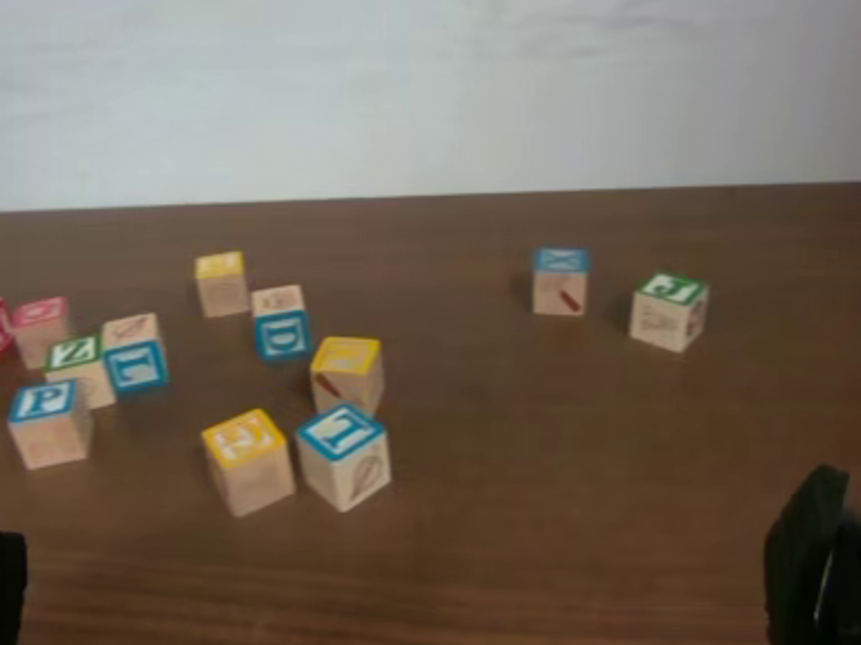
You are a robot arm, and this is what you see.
- Looking at the yellow-faced cube located at <246, 446>, how wide is it?
- 3.6 cm.
- Work out how far the yellow-faced cube located at <246, 446> is from the camera's viewpoint.
- 32.8 cm.
